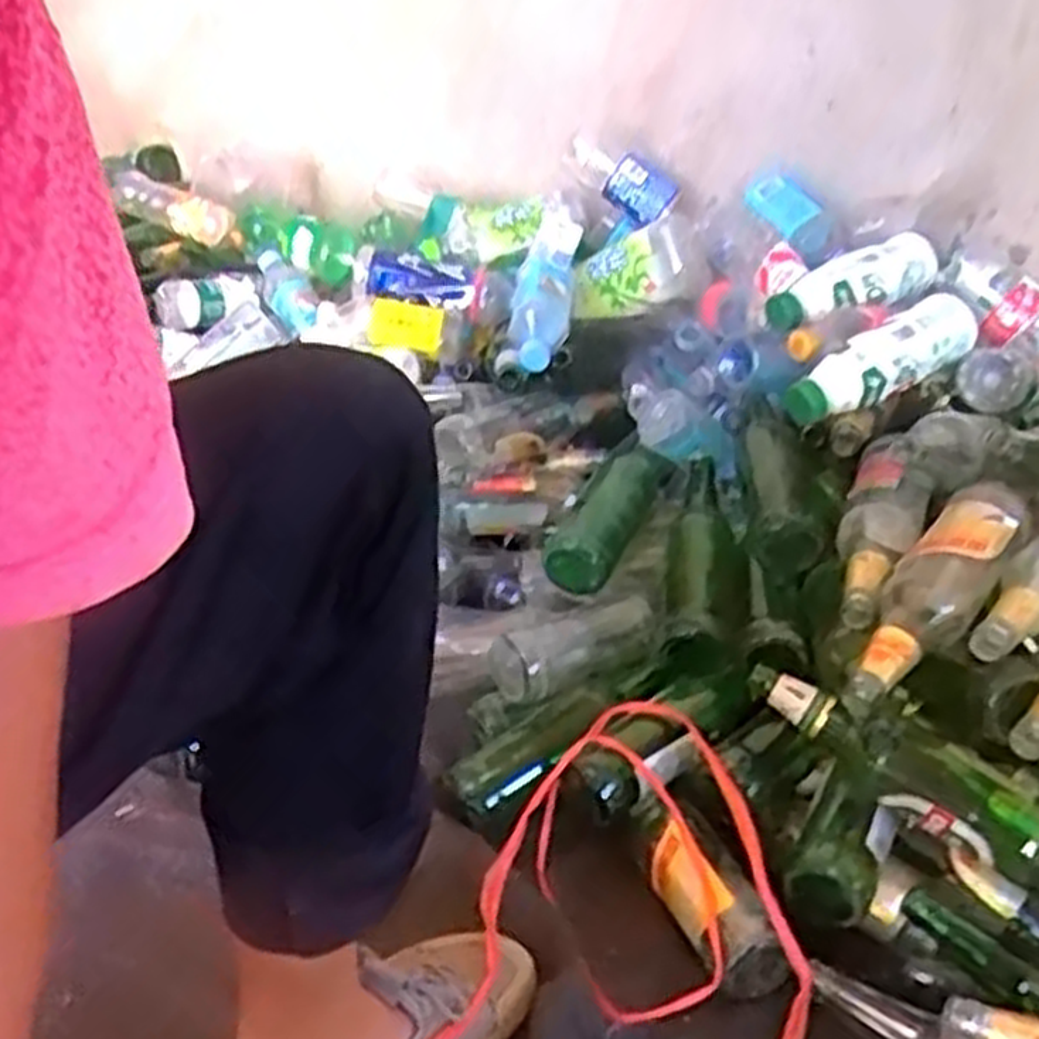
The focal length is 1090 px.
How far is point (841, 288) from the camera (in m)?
1.10
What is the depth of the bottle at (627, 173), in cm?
133.1
